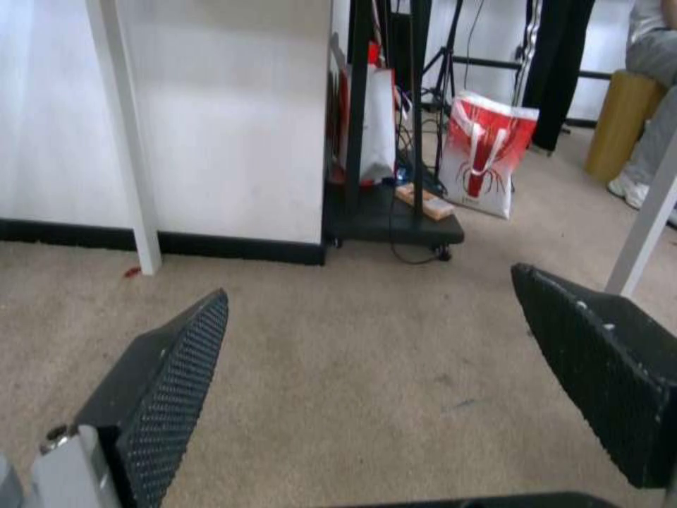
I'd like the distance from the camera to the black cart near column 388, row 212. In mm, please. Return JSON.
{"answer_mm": 1056}

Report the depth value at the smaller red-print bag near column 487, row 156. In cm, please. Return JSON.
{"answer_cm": 123.8}

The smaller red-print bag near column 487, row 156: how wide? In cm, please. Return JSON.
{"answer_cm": 27.1}

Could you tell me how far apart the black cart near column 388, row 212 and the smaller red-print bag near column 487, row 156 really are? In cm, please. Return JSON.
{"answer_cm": 45.6}

